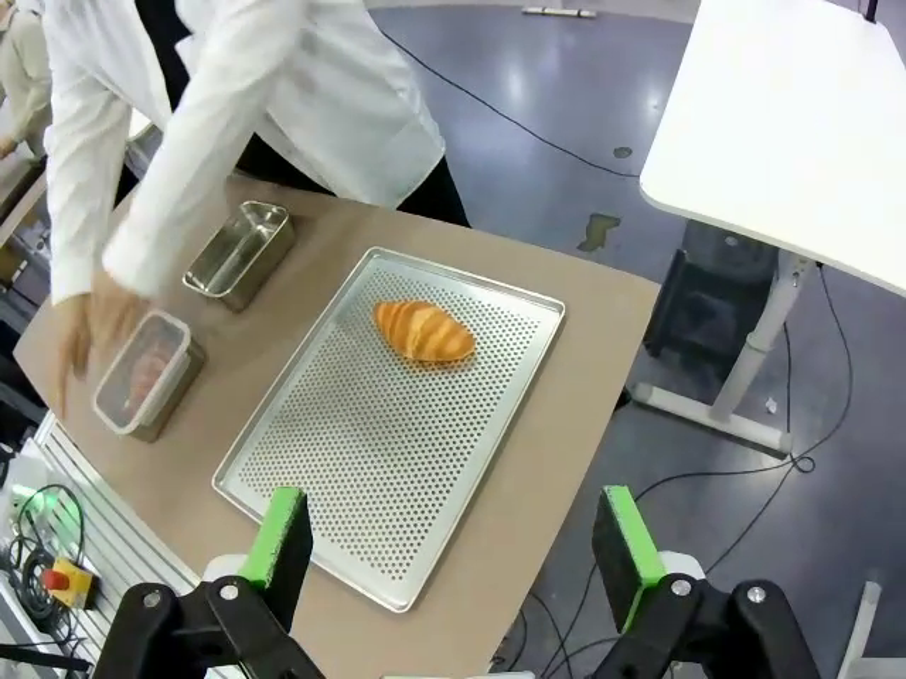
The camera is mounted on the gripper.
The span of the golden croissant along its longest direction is 11.7 cm.
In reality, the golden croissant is 7.6 cm wide.
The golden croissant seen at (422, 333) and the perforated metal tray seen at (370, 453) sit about 15.4 cm from each other.
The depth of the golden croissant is 60.2 cm.
